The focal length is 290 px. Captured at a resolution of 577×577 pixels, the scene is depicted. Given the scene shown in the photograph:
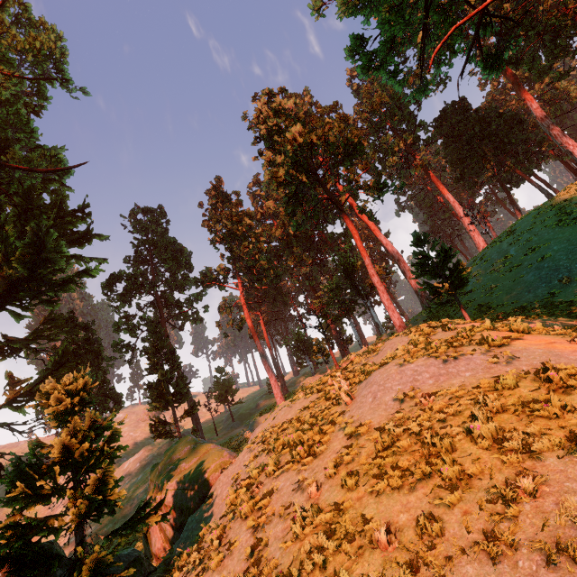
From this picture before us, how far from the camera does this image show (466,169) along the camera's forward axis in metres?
42.9

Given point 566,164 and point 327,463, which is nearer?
point 327,463

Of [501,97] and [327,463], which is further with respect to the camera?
[501,97]

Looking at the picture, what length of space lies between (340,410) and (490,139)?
46250mm

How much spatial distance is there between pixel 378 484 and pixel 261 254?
31.4 metres

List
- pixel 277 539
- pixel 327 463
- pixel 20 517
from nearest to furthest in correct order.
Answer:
pixel 277 539
pixel 327 463
pixel 20 517

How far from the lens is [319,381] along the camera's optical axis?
666 inches

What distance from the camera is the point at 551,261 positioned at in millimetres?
17609

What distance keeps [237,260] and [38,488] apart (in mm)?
32411

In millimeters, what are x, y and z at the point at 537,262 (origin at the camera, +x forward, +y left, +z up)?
(18297, -15810, 1630)

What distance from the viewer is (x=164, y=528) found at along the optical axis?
15.3m

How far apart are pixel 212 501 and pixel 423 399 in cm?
1146

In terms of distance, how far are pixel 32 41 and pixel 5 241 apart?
16.4 meters

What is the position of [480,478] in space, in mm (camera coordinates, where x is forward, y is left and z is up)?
(4652, -3089, -3060)

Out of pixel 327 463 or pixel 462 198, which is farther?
pixel 462 198

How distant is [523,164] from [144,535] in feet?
192

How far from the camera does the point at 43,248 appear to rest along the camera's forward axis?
879 inches

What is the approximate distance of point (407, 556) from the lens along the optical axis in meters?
4.21

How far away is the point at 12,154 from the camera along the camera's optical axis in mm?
21828

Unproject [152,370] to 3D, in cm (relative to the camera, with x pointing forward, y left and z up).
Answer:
(3058, 1438, -874)

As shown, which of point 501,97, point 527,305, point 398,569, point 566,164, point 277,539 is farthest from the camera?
point 501,97

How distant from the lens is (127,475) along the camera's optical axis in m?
42.9

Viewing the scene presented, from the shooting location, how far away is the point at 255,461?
468 inches
